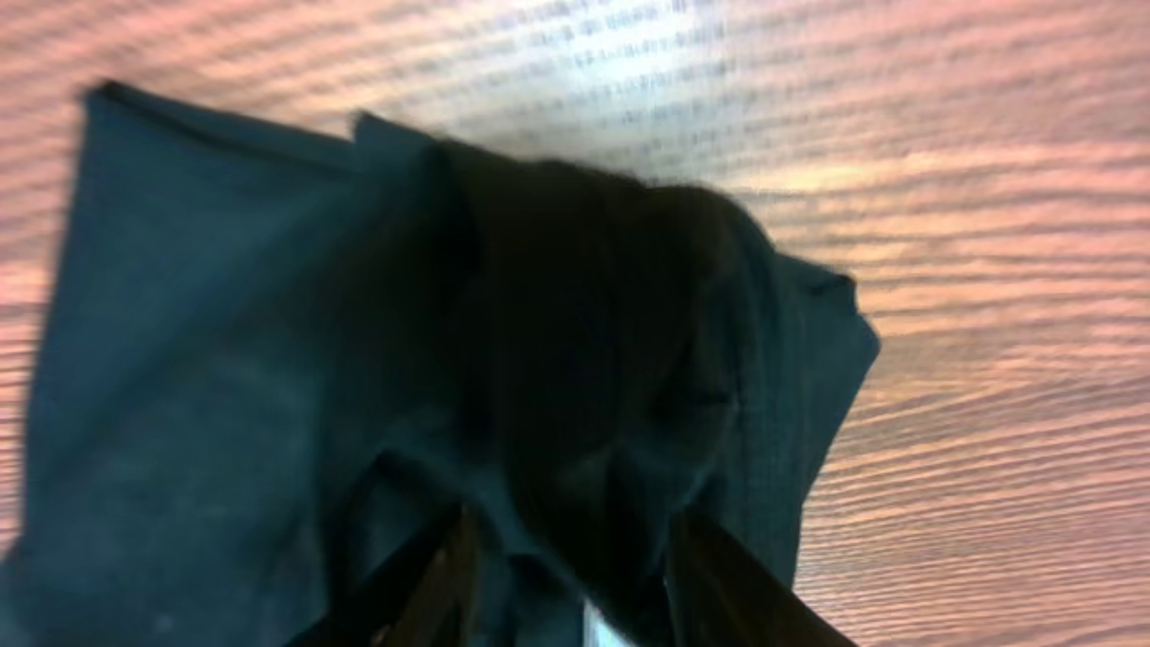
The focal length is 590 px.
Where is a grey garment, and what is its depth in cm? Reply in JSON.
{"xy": [392, 324], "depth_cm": 15.5}
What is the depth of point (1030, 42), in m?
0.152
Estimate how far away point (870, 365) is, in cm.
17.1
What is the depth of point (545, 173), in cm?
15.9
